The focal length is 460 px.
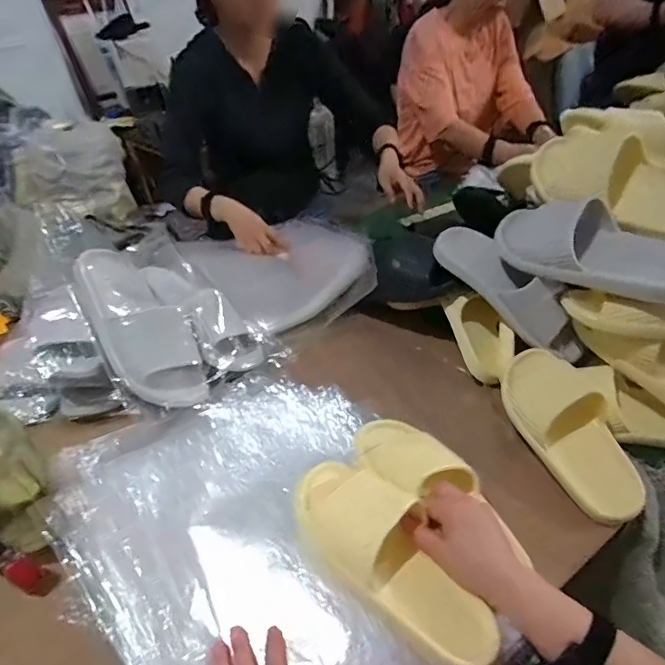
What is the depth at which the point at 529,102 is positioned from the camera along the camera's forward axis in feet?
5.38

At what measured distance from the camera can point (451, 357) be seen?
79.8 cm

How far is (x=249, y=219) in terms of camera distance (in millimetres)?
1162

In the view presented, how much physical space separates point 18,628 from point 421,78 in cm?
170.4

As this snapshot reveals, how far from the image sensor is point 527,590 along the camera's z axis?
400mm

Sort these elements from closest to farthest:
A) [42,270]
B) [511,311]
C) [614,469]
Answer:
[614,469], [511,311], [42,270]

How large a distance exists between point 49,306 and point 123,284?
11.0cm

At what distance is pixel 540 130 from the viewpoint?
1616mm

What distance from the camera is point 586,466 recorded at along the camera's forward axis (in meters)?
0.56

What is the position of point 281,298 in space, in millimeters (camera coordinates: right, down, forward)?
(-106, -60, 1006)

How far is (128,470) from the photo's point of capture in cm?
56.9

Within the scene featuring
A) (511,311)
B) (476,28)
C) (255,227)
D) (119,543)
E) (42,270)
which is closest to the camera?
(119,543)

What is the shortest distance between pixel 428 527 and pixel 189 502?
0.29m

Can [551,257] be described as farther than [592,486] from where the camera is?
Yes

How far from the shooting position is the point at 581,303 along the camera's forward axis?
0.64 meters

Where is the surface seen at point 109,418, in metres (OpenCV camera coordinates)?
(-0.343, 0.140, 0.727)

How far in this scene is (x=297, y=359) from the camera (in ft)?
2.80

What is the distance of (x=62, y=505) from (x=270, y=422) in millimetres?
260

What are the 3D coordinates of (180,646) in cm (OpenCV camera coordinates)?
(-15.0, 30.9, 42.1)

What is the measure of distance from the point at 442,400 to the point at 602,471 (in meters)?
0.26

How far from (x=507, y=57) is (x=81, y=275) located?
152.7 cm

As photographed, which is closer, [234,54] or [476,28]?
[234,54]

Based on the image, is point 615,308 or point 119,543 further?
point 615,308
